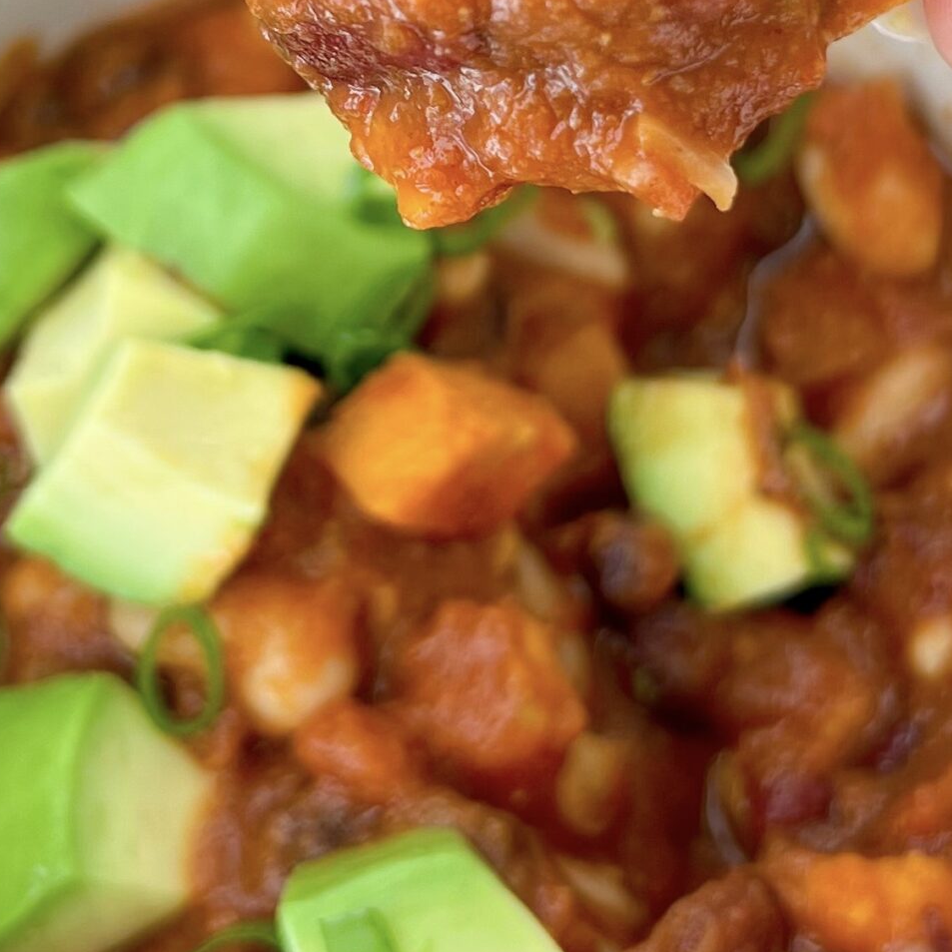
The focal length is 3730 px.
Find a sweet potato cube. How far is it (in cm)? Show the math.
Pixel: (442, 447)
Edges: (324, 442), (569, 452)
Size in pixels = √((569 - 324)² + (452 - 442)²) = 245 px
Actual size ≈ 2.0 cm
Depth = focal length × actual size / size in pixels = 3730 × 2.0 / 245 = 30.4 cm
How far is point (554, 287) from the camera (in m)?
0.33
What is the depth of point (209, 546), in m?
0.30
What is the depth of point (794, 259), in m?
0.34
